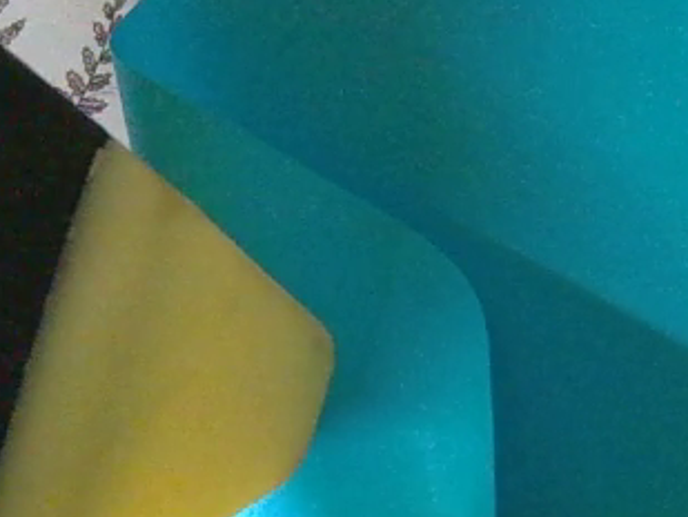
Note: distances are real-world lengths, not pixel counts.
point (274, 181)–point (519, 47) distance: 34 mm
depth reading for point (577, 7): 91 mm
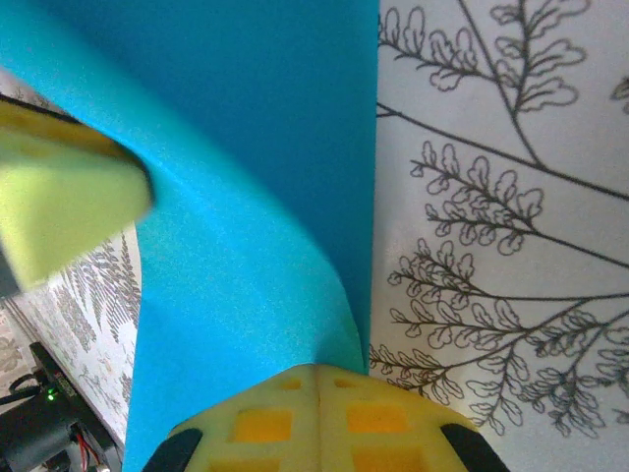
point (28, 91)–point (293, 273) distance: 156 mm
depth reading for point (191, 24): 74 mm
